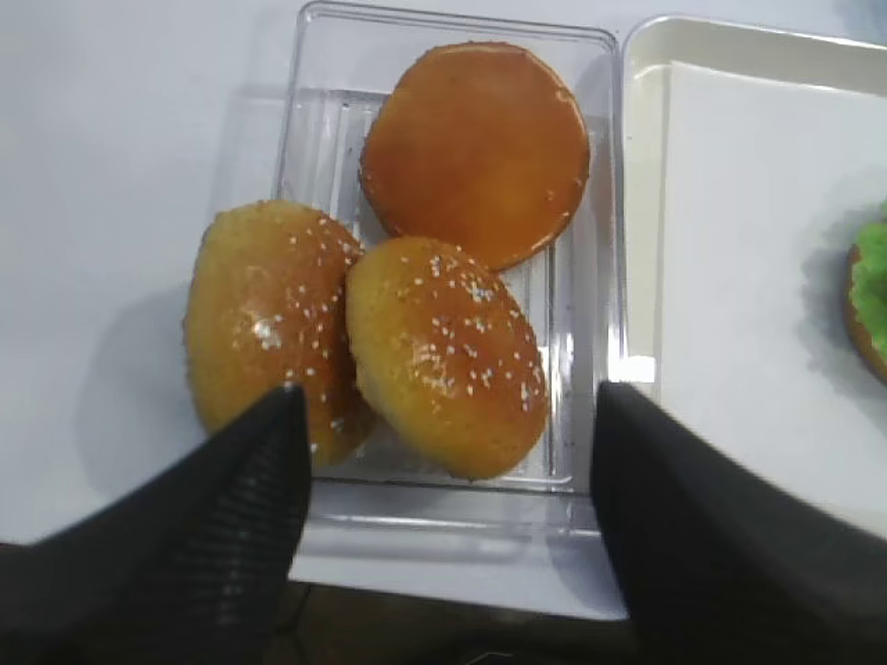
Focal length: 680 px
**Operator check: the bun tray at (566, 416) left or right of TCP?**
right

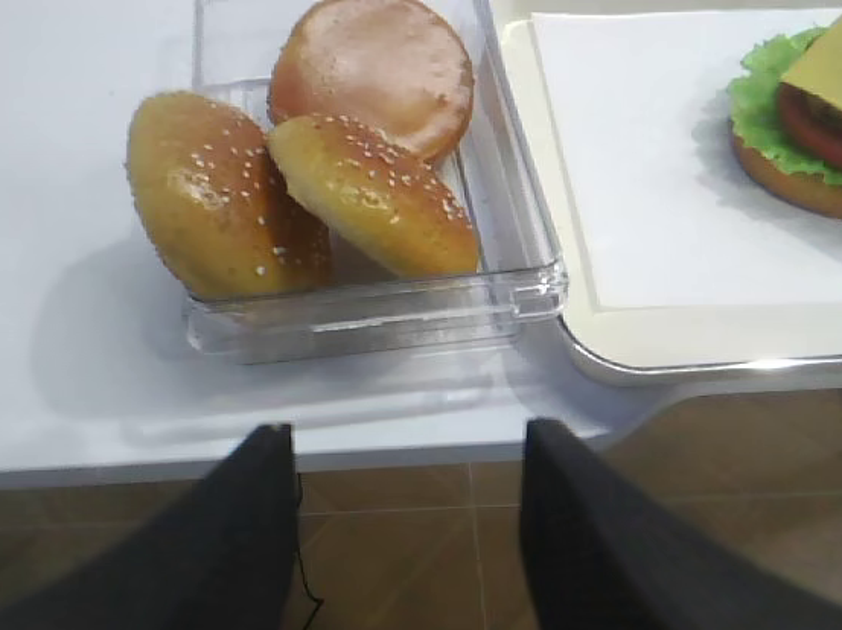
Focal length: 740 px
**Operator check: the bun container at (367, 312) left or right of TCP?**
left

